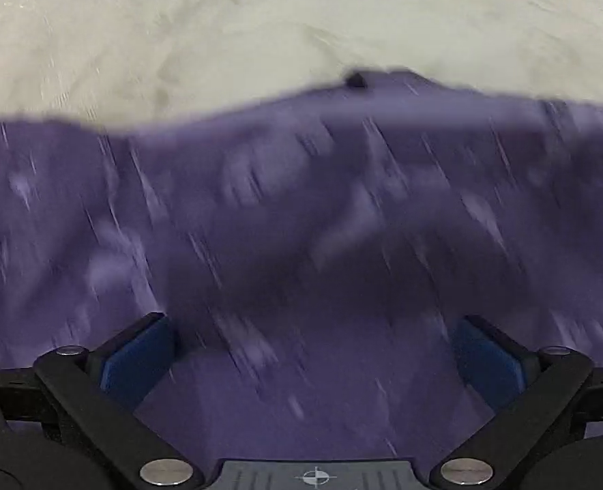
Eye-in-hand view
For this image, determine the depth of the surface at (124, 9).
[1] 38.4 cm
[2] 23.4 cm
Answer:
2
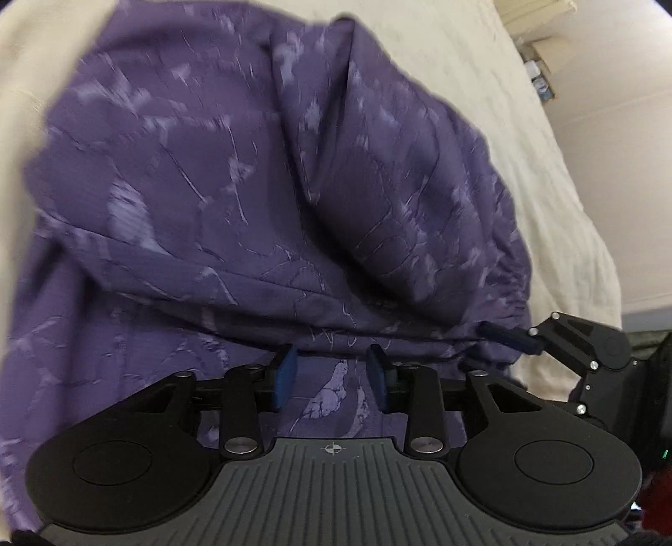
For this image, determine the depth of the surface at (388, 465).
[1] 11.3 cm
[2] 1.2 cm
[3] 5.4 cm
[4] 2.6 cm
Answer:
3
